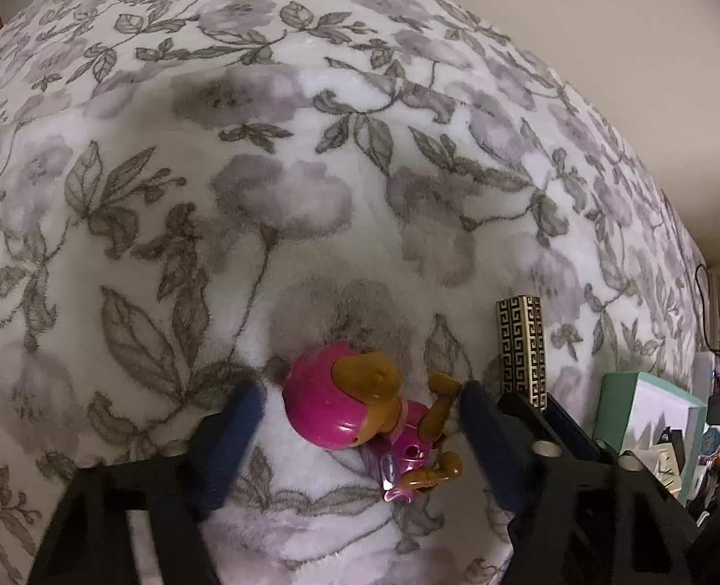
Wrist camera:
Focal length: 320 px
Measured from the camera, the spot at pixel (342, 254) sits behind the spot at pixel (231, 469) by 2.6 inches.
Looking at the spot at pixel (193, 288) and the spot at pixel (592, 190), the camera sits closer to the spot at pixel (193, 288).
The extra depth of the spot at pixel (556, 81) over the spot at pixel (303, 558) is 5.5 inches.
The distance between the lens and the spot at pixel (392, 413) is 4.1 inches.
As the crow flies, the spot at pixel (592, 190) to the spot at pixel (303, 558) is 12.8 inches.
